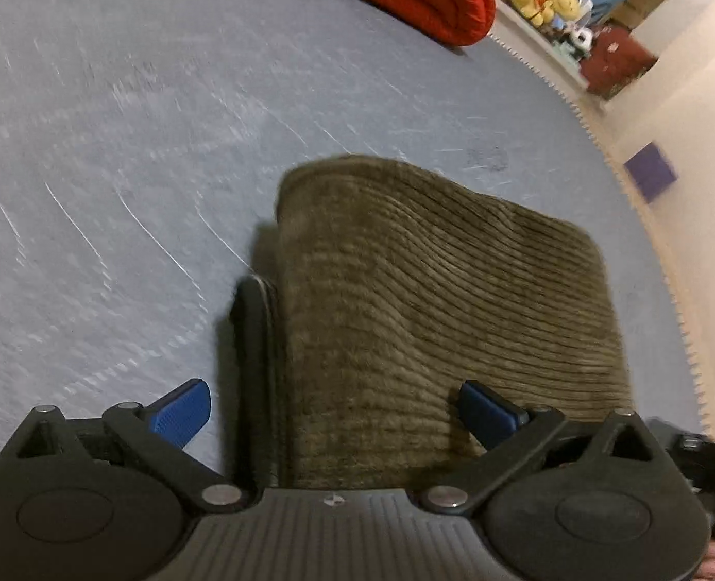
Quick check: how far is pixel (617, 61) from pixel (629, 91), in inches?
6.3 in
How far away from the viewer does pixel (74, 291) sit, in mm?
172 mm
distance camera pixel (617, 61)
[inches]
42.9 in
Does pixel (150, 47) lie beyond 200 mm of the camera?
yes
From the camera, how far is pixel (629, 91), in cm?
118.1 cm
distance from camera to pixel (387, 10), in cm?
62.1 cm
